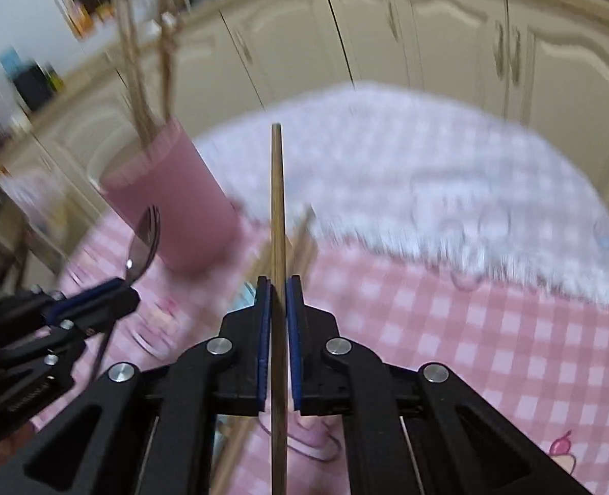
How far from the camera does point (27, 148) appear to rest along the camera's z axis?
82.3 centimetres

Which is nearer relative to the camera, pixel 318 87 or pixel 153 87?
pixel 153 87

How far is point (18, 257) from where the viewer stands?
663mm

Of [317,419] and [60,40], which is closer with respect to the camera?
[317,419]

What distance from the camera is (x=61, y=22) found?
2.946ft

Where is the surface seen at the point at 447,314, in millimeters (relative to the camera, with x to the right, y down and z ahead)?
(88, 43, 178)

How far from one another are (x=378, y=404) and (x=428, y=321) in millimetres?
133

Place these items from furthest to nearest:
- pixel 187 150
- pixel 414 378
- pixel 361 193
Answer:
1. pixel 361 193
2. pixel 187 150
3. pixel 414 378

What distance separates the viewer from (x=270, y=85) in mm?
1146

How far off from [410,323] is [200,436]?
0.16 m

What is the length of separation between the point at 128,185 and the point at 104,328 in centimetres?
9.1

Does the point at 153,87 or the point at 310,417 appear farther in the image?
the point at 153,87

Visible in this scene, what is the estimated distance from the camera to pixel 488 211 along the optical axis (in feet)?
0.66

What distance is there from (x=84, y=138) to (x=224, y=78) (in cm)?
60.2

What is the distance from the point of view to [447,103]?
282 mm

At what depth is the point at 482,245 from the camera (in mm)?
188

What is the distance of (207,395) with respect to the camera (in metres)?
0.06

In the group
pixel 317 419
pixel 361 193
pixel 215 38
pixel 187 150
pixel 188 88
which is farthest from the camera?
pixel 188 88

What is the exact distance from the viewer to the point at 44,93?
2.925 feet

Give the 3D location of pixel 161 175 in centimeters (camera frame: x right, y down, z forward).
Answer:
(-9.3, -4.5, 18.6)

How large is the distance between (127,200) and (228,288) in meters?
0.10

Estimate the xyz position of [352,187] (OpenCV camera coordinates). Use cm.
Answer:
(4.0, -4.9, 25.6)

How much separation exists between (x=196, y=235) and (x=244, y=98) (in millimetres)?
1088
